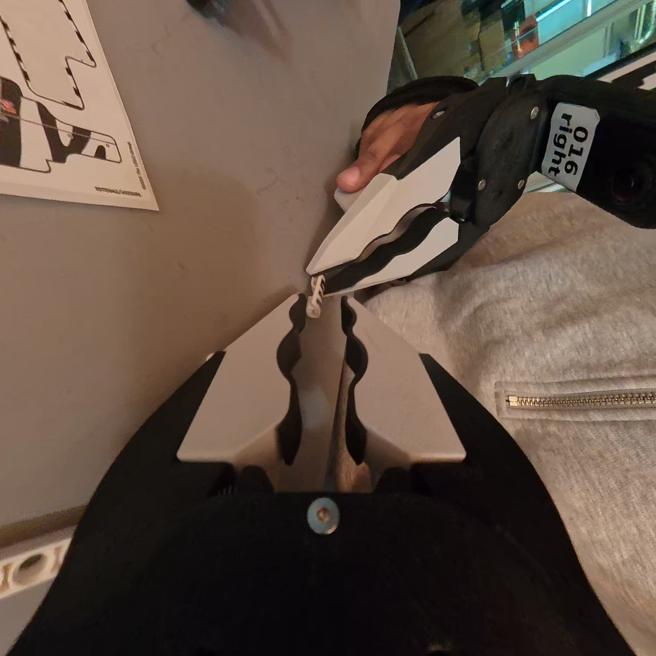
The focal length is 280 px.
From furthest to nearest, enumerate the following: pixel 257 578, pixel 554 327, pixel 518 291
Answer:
pixel 518 291 → pixel 554 327 → pixel 257 578

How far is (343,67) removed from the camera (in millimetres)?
240

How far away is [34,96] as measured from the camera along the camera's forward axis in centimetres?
7.6

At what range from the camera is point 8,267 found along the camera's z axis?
0.070m

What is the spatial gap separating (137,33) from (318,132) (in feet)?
0.381

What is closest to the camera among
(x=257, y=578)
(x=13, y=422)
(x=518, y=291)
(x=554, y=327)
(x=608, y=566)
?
(x=257, y=578)

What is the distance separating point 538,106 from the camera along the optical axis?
0.494ft

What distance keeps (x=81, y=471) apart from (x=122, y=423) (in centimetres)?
1.4

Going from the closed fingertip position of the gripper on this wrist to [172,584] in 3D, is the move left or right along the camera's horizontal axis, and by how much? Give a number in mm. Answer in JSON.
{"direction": "left", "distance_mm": 24}

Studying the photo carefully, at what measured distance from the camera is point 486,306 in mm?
219

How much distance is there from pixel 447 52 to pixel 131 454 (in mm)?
4942

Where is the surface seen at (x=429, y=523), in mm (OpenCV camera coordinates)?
(18, 35, 49)

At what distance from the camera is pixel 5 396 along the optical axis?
0.067m

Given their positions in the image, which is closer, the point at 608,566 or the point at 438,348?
the point at 608,566

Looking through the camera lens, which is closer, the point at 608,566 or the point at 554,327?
the point at 608,566

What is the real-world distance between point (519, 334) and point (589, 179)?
97 mm

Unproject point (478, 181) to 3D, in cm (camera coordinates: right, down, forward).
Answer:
(8.7, -8.5, 15.9)

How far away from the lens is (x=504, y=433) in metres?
0.069

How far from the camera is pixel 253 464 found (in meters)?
0.065

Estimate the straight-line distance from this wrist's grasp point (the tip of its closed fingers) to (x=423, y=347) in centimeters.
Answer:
10.9

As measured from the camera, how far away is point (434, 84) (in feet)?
0.577

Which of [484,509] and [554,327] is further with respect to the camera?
[554,327]

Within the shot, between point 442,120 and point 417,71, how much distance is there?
4.711 metres

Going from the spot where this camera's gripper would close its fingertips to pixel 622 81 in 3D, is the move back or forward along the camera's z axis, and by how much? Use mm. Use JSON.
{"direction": "forward", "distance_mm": 389}

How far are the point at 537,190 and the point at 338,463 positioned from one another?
0.563 metres

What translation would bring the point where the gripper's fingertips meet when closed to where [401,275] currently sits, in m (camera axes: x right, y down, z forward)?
(0.047, -0.019, 0.024)

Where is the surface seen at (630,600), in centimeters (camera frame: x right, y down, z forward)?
(13.4, 12.1, 12.2)
